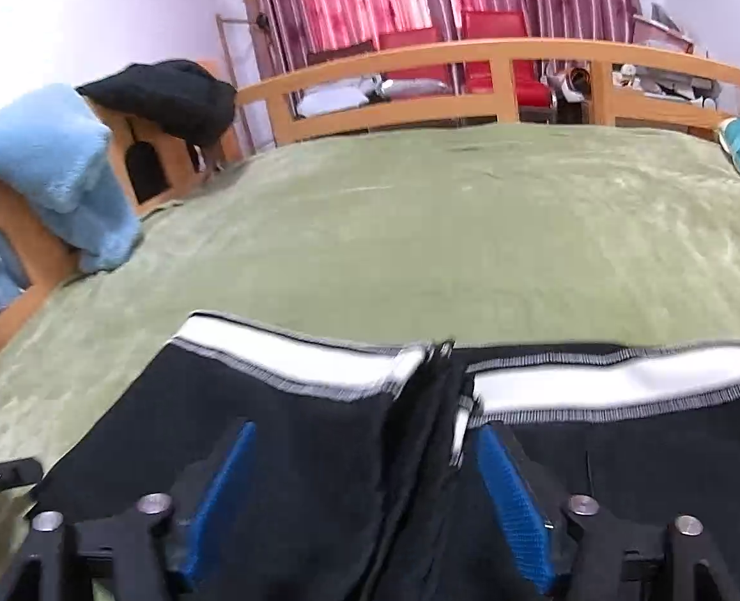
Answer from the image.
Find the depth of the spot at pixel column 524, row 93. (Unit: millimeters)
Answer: About 1547 millimeters.
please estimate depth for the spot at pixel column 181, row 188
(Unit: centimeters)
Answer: About 103.5 centimeters.
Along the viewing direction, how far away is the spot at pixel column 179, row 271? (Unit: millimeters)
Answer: About 585 millimeters.
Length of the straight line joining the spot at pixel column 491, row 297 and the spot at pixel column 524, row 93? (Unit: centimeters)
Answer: About 163.6 centimeters.
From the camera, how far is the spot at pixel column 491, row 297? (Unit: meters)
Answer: About 0.361 meters.
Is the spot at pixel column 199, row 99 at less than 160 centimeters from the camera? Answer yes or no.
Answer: Yes.
